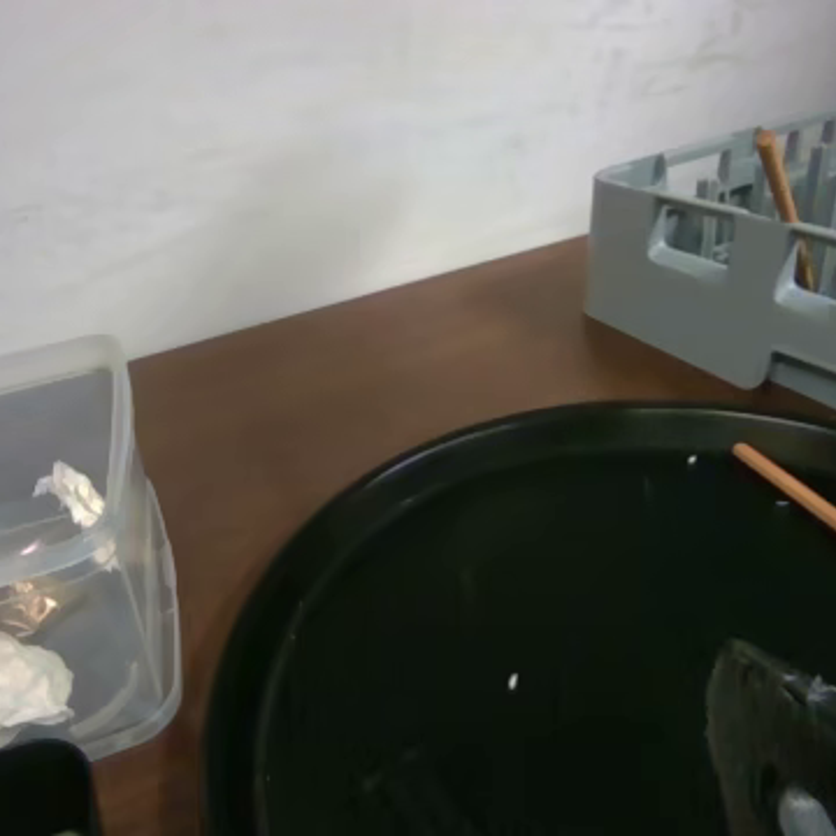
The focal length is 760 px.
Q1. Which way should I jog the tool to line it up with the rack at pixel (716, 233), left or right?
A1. Should be right.

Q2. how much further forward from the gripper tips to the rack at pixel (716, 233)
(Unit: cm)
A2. Around 38.7 centimetres to go.

